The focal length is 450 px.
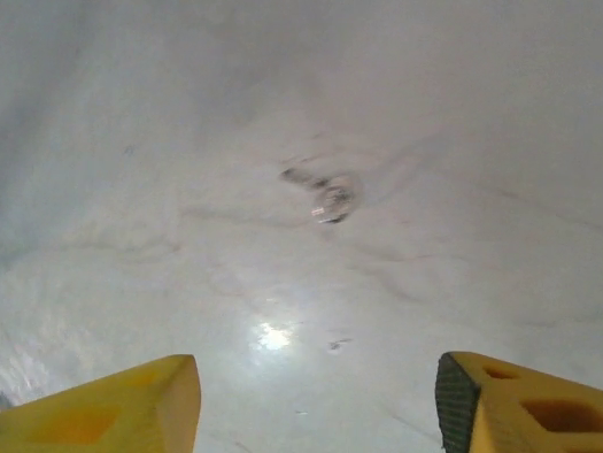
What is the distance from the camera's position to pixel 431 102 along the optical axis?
0.547 ft

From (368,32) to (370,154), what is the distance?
0.047m

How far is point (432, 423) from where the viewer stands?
180 millimetres

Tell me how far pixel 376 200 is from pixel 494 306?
5.9 cm

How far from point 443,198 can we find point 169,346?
149 mm

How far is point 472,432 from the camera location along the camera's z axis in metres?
0.081

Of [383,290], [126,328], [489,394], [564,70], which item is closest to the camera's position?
[489,394]

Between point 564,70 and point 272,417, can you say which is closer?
point 564,70

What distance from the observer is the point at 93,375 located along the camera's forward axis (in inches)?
9.74

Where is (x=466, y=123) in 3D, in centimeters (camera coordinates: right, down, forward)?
(6.1, -3.8, 16.3)

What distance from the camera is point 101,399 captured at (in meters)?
0.074

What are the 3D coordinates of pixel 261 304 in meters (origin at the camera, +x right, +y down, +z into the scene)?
(-0.018, 0.034, 0.204)

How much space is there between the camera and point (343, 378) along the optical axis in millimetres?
192

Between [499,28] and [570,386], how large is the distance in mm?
129

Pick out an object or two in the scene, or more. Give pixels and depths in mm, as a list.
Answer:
- small silver key (325, 196): 187 mm

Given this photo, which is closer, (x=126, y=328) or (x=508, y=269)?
(x=508, y=269)

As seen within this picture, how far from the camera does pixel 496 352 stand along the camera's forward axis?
16.8cm

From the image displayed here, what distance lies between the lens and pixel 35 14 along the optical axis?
238 mm
